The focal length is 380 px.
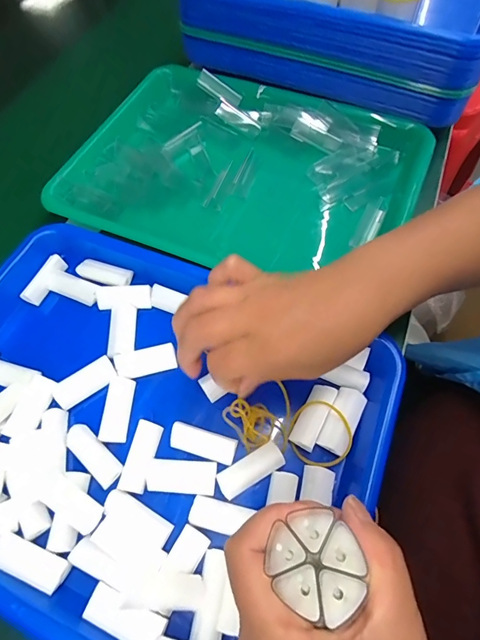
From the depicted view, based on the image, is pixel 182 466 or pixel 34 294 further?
pixel 34 294

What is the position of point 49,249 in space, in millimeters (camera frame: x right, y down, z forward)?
(-171, -63, 341)

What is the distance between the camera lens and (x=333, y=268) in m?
0.25

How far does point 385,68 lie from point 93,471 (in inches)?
17.21

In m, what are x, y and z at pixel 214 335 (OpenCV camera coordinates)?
(-0.016, 0.010, 0.235)

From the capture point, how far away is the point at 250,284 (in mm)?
249

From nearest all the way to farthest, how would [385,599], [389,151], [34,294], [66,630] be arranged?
1. [385,599]
2. [66,630]
3. [34,294]
4. [389,151]

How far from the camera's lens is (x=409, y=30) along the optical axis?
335mm

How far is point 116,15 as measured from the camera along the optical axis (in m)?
1.45

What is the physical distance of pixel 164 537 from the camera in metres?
0.25

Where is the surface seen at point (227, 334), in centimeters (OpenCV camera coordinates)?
(-0.8, 0.8, 23.3)

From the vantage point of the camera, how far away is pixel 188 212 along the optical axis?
372 mm

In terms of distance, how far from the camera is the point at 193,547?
246 mm

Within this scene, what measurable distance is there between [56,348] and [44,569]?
6.96 inches

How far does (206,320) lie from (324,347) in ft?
0.24

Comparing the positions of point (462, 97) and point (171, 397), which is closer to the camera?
point (171, 397)

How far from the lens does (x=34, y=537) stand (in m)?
0.25

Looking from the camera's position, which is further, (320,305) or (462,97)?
(462,97)

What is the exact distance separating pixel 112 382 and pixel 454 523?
0.25m

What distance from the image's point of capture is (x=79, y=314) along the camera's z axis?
14.12 inches

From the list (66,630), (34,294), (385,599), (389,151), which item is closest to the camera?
(385,599)

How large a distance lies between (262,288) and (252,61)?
32.3 centimetres

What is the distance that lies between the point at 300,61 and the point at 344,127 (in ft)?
0.28
